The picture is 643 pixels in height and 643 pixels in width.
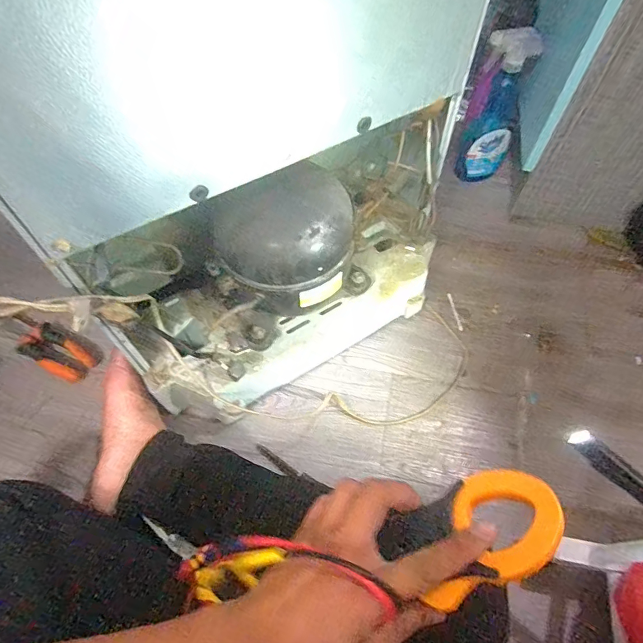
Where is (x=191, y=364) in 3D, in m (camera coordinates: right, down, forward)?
(-0.167, 0.057, 0.580)

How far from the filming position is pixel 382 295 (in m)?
0.656

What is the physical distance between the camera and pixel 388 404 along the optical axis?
2.107 ft

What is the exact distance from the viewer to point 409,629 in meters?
0.263

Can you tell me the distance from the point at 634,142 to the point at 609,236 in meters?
0.174

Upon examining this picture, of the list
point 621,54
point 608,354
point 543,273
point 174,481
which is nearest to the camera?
point 174,481

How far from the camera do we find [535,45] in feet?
2.310

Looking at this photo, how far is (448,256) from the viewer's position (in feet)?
2.539

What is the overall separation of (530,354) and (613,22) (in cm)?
44.3

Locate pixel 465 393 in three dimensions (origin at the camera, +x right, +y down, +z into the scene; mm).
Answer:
(214, 108, 650)

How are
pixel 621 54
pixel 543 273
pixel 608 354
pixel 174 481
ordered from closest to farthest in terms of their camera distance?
pixel 174 481, pixel 621 54, pixel 608 354, pixel 543 273

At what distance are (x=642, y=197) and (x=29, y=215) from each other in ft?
2.877

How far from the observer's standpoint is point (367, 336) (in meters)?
0.686

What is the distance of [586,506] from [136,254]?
65.5 cm

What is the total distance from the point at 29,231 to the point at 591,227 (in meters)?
0.858

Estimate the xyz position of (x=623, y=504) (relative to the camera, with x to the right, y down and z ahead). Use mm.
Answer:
(364, 221, 513)

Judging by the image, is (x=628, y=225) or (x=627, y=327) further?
(x=628, y=225)

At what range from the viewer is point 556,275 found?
766 mm

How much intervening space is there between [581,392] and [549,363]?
2.40 inches

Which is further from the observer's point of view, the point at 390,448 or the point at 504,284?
the point at 504,284

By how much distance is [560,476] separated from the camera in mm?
569

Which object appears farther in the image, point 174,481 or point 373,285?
point 373,285

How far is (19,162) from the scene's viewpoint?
330 millimetres
